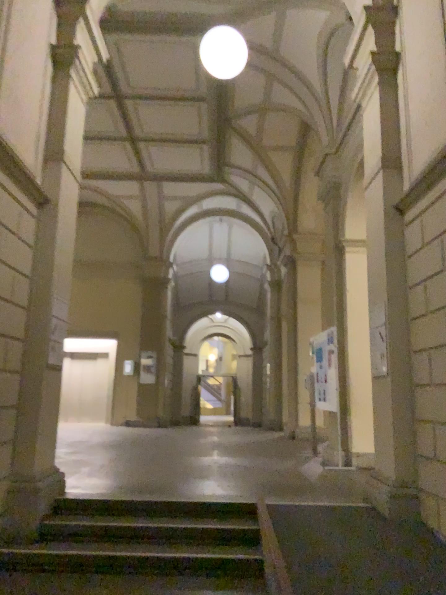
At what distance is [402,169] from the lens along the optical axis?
452 centimetres

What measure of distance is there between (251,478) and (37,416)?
84.0 inches

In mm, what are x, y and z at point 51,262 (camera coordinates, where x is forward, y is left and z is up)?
(4562, 1571, 261)

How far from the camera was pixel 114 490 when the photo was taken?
4676 mm

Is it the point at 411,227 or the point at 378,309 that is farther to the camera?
the point at 378,309

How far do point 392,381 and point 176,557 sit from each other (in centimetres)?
233

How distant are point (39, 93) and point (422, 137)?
347 centimetres

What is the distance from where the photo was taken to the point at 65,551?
12.5ft

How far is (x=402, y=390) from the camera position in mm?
4352

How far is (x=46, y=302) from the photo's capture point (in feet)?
14.6

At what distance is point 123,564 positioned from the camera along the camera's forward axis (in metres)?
3.76

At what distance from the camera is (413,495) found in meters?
4.09

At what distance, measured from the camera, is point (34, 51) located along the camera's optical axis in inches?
172

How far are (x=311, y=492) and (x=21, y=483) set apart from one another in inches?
98.1

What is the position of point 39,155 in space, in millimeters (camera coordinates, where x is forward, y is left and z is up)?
(4660, 1714, 1270)

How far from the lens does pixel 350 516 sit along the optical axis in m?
3.94

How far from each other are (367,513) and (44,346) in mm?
3057

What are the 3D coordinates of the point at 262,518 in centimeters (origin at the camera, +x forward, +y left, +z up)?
(385, -31, -176)

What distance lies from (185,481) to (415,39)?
455cm
